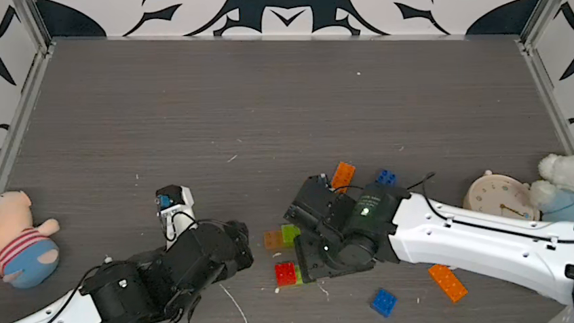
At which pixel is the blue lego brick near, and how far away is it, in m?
(385, 303), 0.829 m
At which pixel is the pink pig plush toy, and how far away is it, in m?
(24, 252), 0.827 m
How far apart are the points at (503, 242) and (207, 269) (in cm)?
31.5
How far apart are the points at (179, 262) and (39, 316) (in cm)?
14.9
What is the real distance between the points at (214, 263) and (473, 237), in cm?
28.1
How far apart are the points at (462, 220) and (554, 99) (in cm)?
81.6
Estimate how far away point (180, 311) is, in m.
0.607
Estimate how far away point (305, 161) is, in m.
1.016
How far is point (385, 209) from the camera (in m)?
0.587
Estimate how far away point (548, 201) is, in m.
0.869
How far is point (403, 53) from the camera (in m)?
1.233
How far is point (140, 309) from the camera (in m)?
0.565
